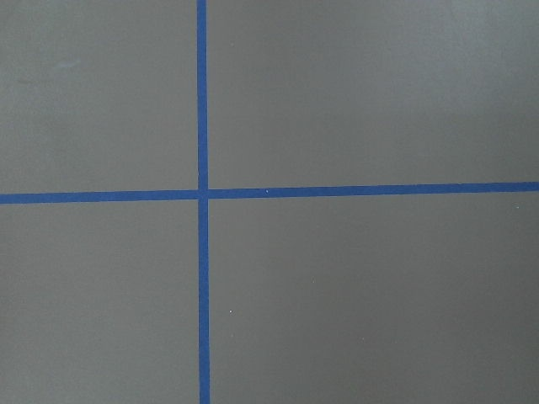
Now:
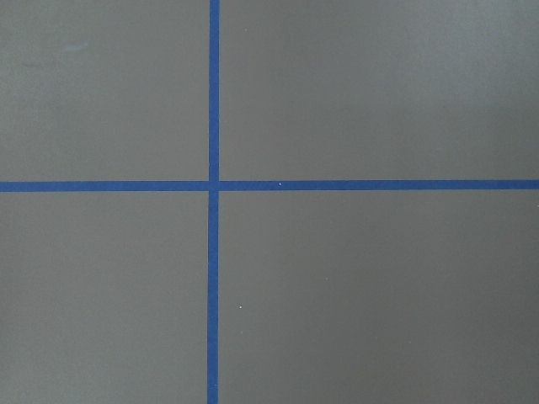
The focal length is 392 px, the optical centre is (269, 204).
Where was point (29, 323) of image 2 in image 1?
[26, 331]
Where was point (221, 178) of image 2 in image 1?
[210, 187]
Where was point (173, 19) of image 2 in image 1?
[162, 36]
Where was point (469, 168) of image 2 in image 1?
[449, 173]
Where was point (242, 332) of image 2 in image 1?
[233, 336]
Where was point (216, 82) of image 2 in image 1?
[203, 95]
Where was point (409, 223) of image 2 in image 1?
[393, 227]
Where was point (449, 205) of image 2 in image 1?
[431, 209]
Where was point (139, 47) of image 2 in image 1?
[129, 63]
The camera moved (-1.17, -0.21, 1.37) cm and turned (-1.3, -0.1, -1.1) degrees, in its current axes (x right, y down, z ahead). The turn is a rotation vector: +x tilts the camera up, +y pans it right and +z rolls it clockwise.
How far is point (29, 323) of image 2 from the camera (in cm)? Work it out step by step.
In image 1: (26, 331)
Lens distortion: small
Corrected for the turn = (26, 331) rotated by (1.3, 0.1, 1.1) degrees = (26, 316)
Disparity in y = 316 - 323 = -7 px, too small to triangulate
Estimated depth ≈ 36.5 cm
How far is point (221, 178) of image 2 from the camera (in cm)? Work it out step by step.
In image 1: (210, 187)
Lens distortion: small
Corrected for the turn = (210, 187) rotated by (1.3, 0.1, 1.1) degrees = (211, 177)
Disparity in x = 211 - 221 = -10 px
Pixels from centre = 211 - 269 = -58 px
Depth = (focal length * move right - pixels from centre * move ahead) / disparity = (392 * (-1.17) - (-58) * 1.37) / (-10) = (-458.64 - (-79.46)) / (-10) = -379.18 / (-10) = 37.9 cm
